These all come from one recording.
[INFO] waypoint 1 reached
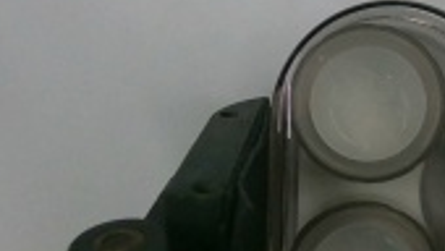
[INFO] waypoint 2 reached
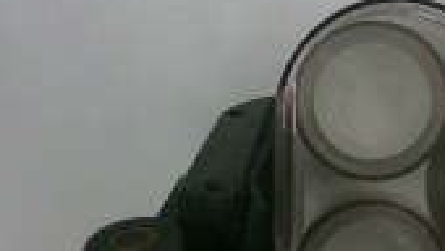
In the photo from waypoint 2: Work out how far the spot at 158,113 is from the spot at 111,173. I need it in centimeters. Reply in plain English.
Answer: Roughly 1.6 cm.
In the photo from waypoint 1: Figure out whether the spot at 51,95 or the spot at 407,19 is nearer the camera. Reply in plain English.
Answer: The closer one is the spot at 407,19.
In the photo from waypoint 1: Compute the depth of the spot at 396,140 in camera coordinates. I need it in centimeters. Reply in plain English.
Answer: The spot at 396,140 sits about 7.6 cm away.
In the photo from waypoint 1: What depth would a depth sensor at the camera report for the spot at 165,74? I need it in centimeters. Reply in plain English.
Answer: I'd say 12.1 cm.
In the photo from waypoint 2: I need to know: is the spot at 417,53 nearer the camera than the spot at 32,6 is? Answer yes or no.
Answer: yes
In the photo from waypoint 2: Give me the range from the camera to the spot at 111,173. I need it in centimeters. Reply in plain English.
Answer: 13.0 cm.
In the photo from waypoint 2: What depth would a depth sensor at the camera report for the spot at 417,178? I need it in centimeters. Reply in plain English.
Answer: Maybe 7.7 cm.
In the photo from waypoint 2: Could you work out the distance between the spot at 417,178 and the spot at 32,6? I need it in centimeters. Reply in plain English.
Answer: 9.7 cm
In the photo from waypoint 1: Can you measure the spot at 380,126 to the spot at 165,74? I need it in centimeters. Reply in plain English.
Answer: I get 5.6 cm.
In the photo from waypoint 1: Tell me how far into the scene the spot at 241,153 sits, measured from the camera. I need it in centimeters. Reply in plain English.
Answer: Somewhere near 7.8 cm.
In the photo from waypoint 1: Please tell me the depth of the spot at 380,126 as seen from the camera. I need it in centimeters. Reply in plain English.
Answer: About 7.7 cm.
